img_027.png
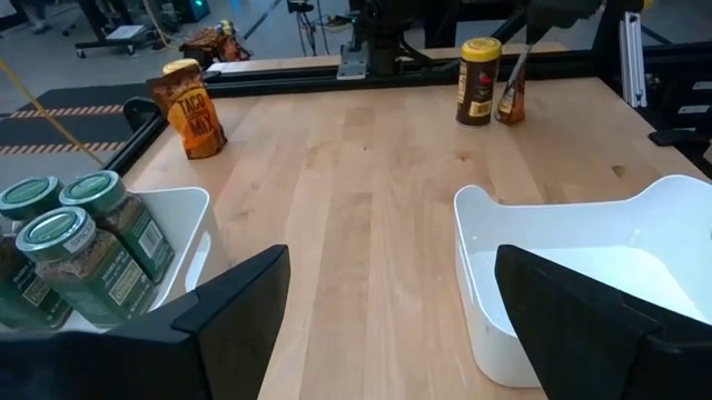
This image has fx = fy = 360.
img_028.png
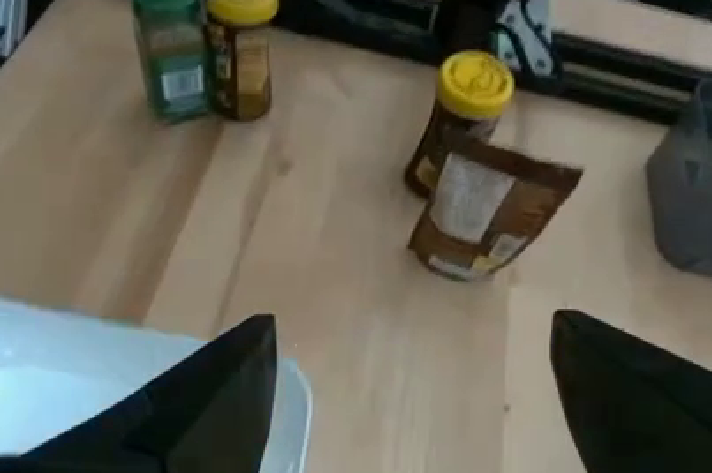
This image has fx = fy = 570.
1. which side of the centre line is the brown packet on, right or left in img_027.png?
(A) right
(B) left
B
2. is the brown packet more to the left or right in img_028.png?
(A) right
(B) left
A
